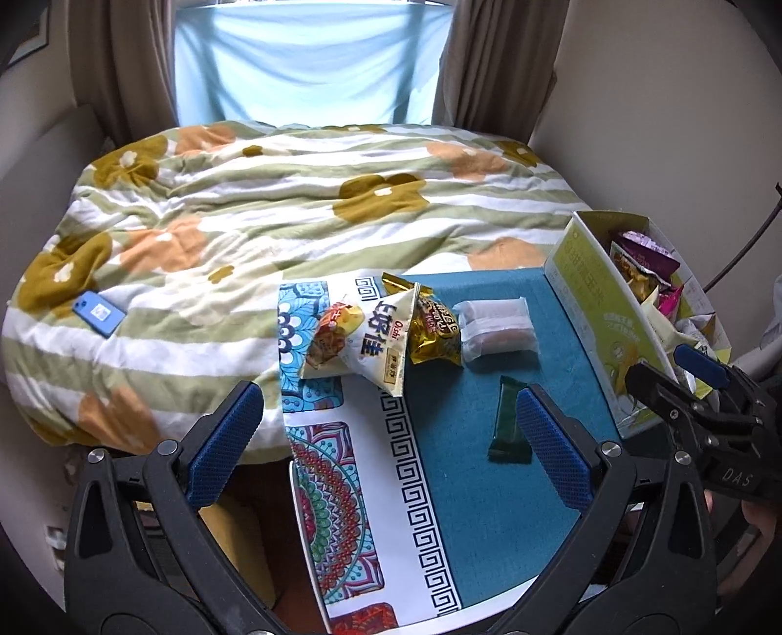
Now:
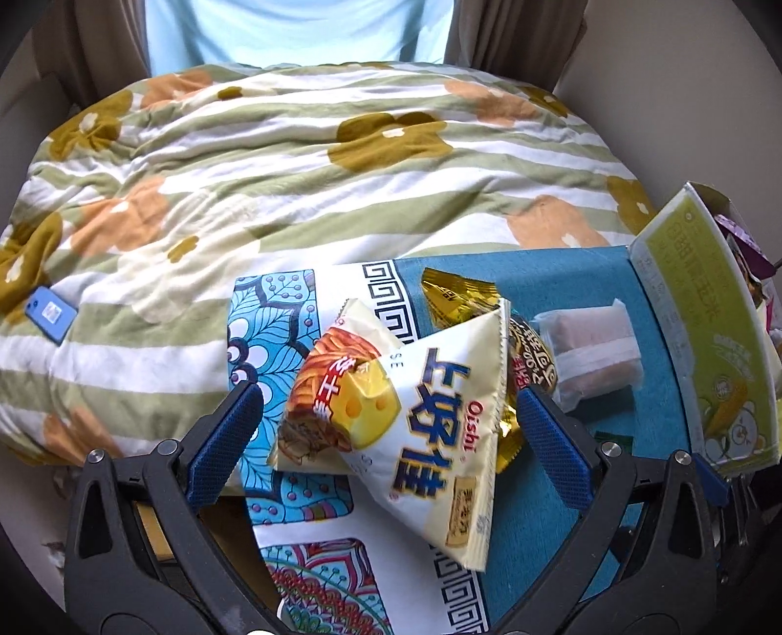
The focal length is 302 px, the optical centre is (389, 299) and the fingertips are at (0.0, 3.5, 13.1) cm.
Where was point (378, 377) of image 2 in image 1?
[357, 310]
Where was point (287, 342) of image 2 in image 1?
[312, 314]
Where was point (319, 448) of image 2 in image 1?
[328, 358]
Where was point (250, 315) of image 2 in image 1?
[291, 301]
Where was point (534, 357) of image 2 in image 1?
[441, 316]
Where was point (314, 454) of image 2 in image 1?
[325, 362]
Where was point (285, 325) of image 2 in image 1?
[311, 306]
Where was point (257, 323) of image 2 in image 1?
[295, 305]
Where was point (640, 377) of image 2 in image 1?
[535, 343]
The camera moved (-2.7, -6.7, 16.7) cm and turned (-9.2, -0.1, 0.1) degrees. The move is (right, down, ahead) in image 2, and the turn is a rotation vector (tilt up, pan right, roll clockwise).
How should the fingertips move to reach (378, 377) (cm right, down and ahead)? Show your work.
In image 1: (357, 310)
Lens distortion: small
With the camera's turn undone = (357, 310) rotated by (9.2, 0.1, -0.1) degrees = (357, 261)
Parallax in y = 261 - 377 = -116 px
Pixels from centre = 261 - 299 = -38 px
Depth = (focal length * move down - pixels from centre * move ahead) / parallax = (302 * (-6.7) - (-38) * 16.7) / (-116) = (-2023.4 - (-634.6)) / (-116) = -1388.8 / (-116) = 12.0 cm
Right of the camera = (x - centre x) * depth / focal length = (378 - 389) * 12.0 / 302 = -0.4 cm
Down from the camera = (y - centre y) * depth / focal length = (377 - 299) * 12.0 / 302 = 3.1 cm
From the fingertips = (right, down, depth) - fingertips = (-0.4, 3.1, 12.0) - (0.0, 3.5, 13.1) = (-0.4, -0.4, -1.1) cm
Between the fingers? yes
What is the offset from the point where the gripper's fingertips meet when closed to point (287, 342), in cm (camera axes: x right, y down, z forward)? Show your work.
In image 1: (312, 314)
Lens distortion: small
With the camera's turn undone = (312, 314) rotated by (9.2, 0.1, -0.1) degrees = (312, 265)
Parallax in y = 265 - 342 = -77 px
Pixels from centre = 265 - 299 = -34 px
Depth = (focal length * move down - pixels from centre * move ahead) / parallax = (302 * (-6.7) - (-34) * 16.7) / (-77) = (-2023.4 - (-567.8)) / (-77) = -1455.6 / (-77) = 18.9 cm
Right of the camera: about -6.7 cm
Down from the camera: about 2.8 cm
From the fingertips = (right, down, depth) - fingertips = (-6.7, 2.8, 18.9) - (0.0, 3.5, 13.1) = (-6.7, -0.7, 5.8) cm
Between the fingers? no
